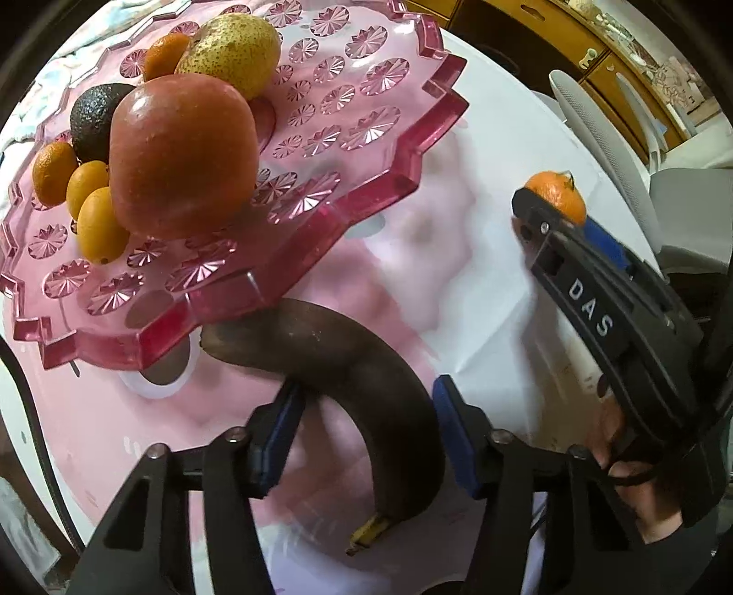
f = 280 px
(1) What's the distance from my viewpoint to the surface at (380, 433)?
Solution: Close to 0.096 metres.
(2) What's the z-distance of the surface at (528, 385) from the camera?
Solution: 0.116 metres from the camera.
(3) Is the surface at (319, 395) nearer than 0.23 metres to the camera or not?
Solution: yes
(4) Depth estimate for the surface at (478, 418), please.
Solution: Approximately 0.080 metres.
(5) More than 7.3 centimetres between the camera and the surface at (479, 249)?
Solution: yes
